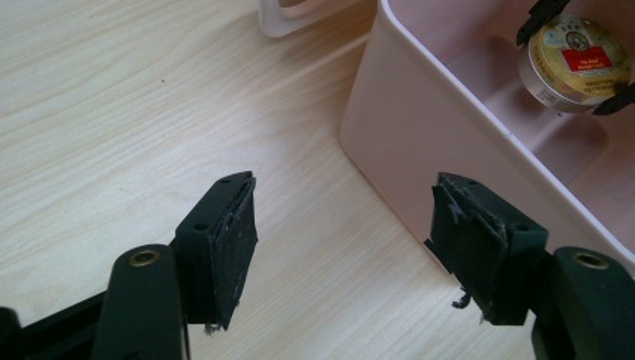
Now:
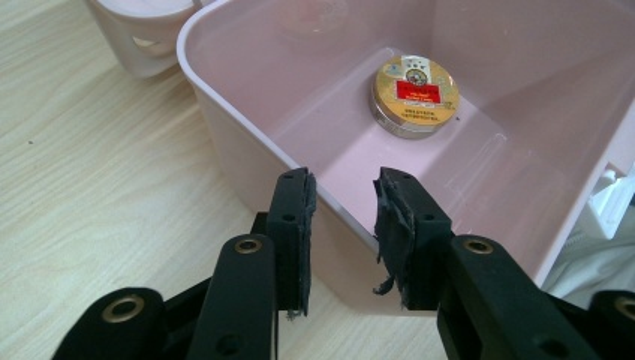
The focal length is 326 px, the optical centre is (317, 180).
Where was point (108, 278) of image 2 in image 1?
hidden
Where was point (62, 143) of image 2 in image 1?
[189, 85]
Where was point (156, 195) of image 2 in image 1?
[271, 145]
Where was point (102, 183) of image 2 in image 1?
[223, 126]
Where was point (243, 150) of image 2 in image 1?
[411, 103]
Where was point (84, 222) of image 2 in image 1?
[207, 159]
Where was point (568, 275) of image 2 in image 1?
out of view
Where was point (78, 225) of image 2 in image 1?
[202, 161]
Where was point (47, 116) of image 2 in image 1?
[177, 58]
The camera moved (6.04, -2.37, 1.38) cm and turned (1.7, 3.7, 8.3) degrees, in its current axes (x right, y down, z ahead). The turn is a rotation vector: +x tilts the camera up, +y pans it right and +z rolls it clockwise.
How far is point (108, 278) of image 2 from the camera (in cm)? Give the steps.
In image 1: hidden, so can't triangulate
Estimated depth ≈ 20.4 cm
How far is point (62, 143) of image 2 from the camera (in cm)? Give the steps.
In image 1: (189, 85)
Lens distortion: small
With the camera's turn undone = (189, 85) rotated by (-1.7, -3.7, -8.3) degrees = (153, 114)
Parallax in x = 153 - 62 = 91 px
Pixels from centre = 153 - 317 = -164 px
Depth = (focal length * move right - pixels from centre * move ahead) / parallax = (326 * 6.04 - (-164) * 1.38) / 91 = (1969.04 - (-226.32)) / 91 = 2195.36 / 91 = 24.1 cm
